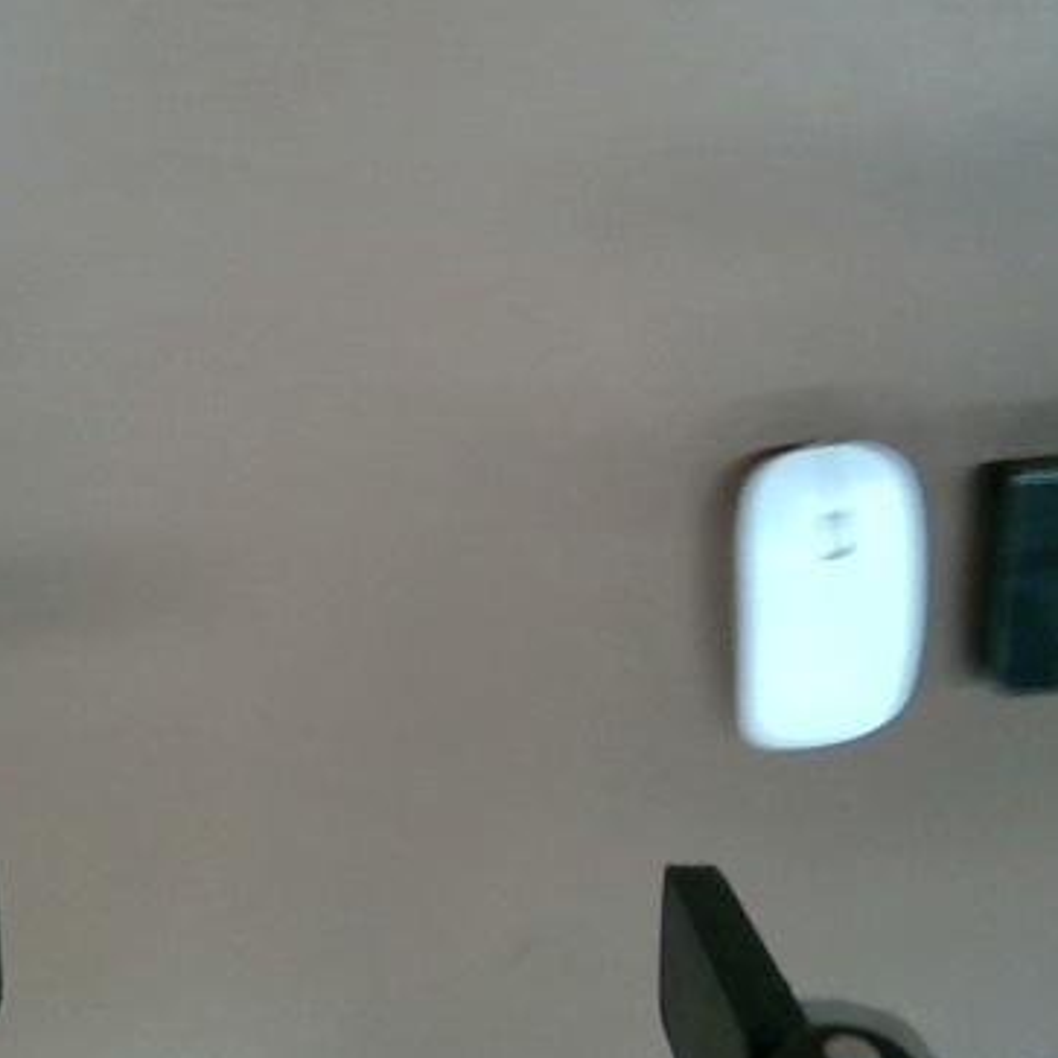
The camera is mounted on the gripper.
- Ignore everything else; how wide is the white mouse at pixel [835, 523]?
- 63 mm
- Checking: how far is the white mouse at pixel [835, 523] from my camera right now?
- 365 mm
